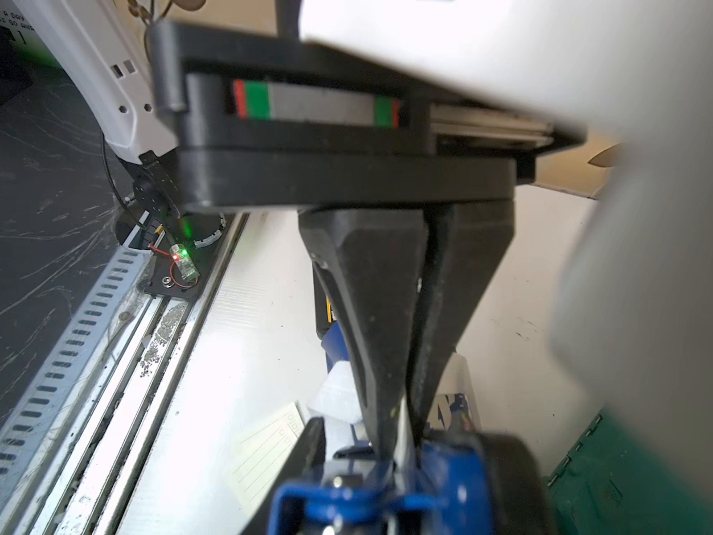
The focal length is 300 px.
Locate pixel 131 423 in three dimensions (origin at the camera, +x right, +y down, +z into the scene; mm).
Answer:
(-234, 152, 336)

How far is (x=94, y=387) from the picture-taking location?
13.70 inches

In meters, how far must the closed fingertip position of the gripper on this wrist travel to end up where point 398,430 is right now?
0.012

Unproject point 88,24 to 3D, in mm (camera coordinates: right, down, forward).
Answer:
(-208, -177, 247)

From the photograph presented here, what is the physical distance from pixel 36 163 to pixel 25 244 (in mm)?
138

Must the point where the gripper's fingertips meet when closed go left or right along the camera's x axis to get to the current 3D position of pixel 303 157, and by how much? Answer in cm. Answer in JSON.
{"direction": "left", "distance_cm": 1.9}

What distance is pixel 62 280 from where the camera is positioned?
40.0cm

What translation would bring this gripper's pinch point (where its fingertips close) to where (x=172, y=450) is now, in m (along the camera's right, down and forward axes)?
(-0.197, 0.127, 0.233)

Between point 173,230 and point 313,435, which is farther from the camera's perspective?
point 173,230

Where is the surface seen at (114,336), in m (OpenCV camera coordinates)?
(-0.280, 0.075, 0.374)

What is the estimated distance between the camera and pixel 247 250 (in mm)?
452

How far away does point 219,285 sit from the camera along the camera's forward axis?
423mm

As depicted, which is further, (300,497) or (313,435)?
(313,435)

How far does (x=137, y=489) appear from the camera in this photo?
0.313 meters

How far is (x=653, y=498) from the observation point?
290mm

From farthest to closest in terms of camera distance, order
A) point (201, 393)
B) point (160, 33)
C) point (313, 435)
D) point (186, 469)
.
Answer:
point (201, 393)
point (186, 469)
point (313, 435)
point (160, 33)

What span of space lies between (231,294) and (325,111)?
15.63 inches

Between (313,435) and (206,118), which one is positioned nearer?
(206,118)

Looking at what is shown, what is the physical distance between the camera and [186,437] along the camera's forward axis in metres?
0.335

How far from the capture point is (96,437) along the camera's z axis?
1.076 feet

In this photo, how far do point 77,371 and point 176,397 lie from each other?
4.22 inches

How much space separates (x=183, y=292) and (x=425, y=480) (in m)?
0.412

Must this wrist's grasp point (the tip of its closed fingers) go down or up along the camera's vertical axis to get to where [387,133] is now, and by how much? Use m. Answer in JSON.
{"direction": "up", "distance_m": 0.076}

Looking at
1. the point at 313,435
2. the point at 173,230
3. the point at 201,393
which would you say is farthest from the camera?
the point at 173,230

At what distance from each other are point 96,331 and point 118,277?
66mm

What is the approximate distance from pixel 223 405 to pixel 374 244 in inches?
14.00

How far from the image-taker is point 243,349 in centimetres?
38.4
